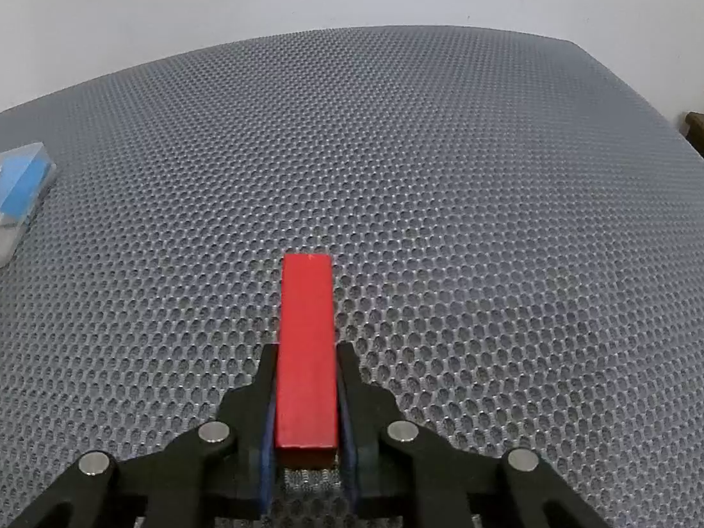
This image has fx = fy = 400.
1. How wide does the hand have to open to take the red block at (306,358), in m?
0.015 meters
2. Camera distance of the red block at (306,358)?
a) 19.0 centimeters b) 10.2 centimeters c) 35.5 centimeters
b)
